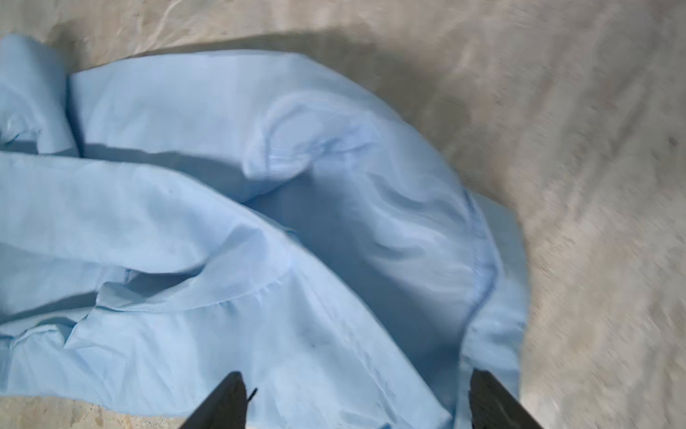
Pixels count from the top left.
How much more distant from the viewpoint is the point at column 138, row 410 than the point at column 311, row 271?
~2.8 inches.
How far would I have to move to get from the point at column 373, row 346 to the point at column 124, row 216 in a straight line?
~9.5 inches.
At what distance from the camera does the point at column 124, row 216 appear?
~11.3 inches.
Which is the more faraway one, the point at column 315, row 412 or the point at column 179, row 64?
The point at column 179, row 64.
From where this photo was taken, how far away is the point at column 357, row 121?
~8.4 inches.
